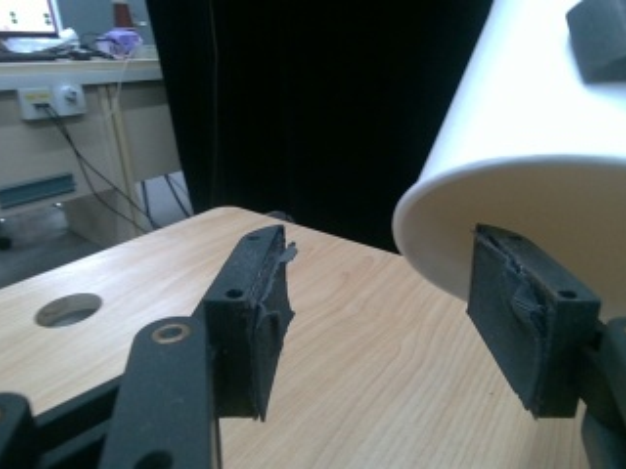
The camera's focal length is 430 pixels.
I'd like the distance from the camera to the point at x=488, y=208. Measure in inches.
Approx. 4.1 in

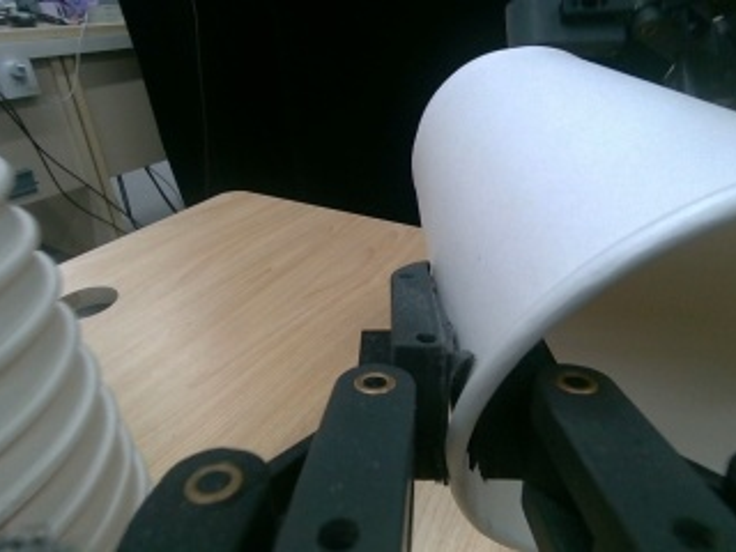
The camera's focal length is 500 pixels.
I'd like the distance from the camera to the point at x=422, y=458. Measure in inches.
Approx. 3.1 in

